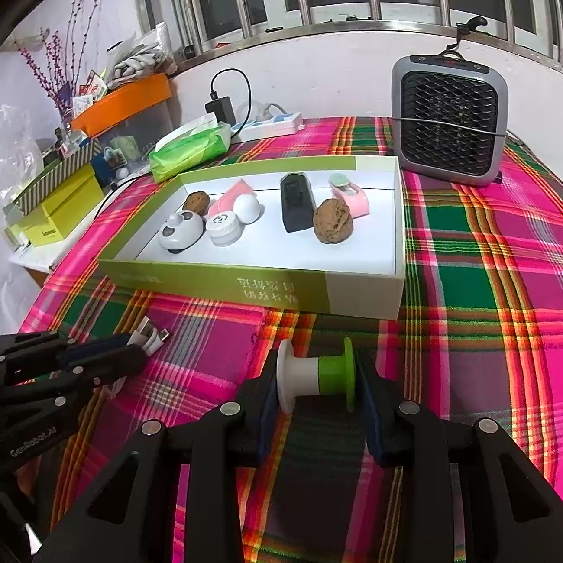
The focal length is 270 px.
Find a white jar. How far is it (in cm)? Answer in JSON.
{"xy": [224, 228], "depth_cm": 19.6}
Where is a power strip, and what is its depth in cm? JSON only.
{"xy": [270, 121], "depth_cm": 40.0}
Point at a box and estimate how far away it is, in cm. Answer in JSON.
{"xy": [353, 290], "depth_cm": 13.0}
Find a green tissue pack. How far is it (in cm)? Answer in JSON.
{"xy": [190, 150], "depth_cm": 35.0}
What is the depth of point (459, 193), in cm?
21.9
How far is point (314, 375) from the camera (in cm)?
10.2
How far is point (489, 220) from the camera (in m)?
0.191
